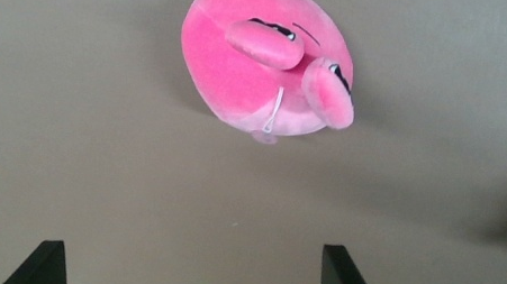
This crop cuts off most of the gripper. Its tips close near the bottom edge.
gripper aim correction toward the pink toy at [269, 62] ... Right by 1.8 inches and up by 3.2 inches
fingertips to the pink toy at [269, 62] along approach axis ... 6.7 inches
